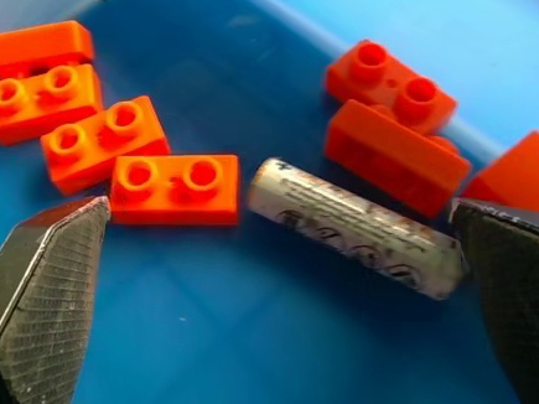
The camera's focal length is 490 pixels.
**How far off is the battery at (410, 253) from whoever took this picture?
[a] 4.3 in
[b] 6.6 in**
[a]

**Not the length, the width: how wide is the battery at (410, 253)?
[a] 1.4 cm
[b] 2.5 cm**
[a]

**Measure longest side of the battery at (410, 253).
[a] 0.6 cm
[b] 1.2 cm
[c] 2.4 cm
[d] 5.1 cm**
[d]

